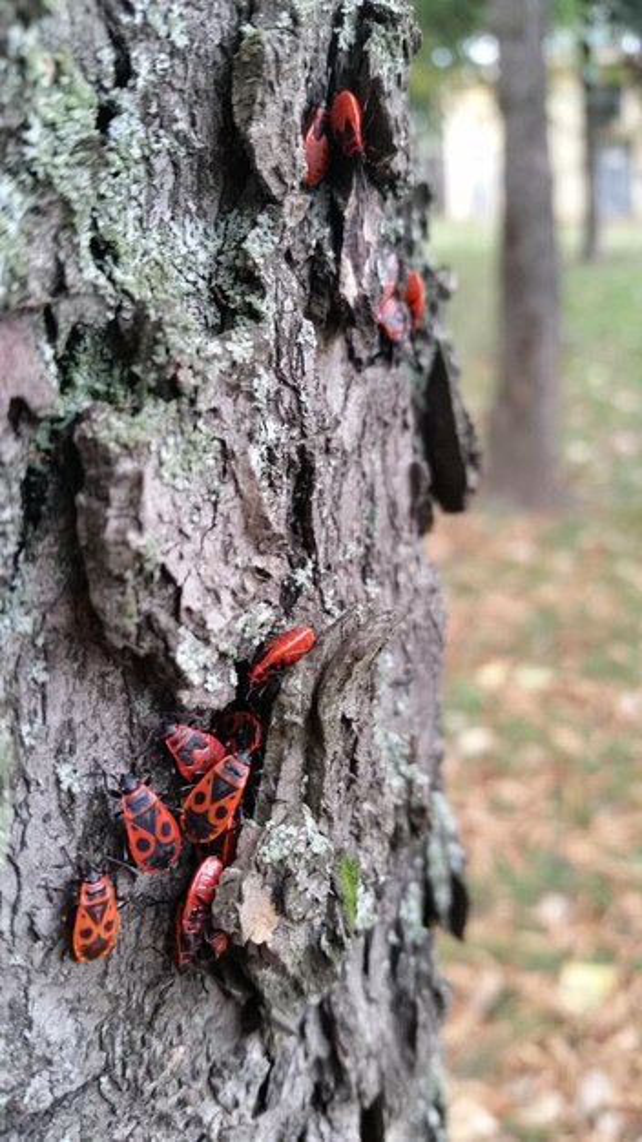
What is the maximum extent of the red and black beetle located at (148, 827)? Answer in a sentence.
The real-world length of the red and black beetle located at (148, 827) comes to approximately 0.4in.
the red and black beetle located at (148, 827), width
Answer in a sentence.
Side to side, the width of the red and black beetle located at (148, 827) is about 0.2in.
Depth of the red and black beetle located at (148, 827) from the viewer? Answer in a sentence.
The z-distance from the camera to the red and black beetle located at (148, 827) is 6.2in.
